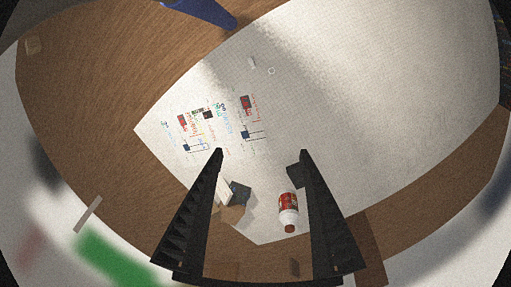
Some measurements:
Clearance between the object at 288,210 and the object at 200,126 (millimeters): 156
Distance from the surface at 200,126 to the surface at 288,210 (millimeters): 355
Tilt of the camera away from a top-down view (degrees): 31
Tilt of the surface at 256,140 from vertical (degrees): 90
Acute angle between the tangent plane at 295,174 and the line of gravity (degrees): 89
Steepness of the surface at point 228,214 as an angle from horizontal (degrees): 0
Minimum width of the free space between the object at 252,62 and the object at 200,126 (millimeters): 36
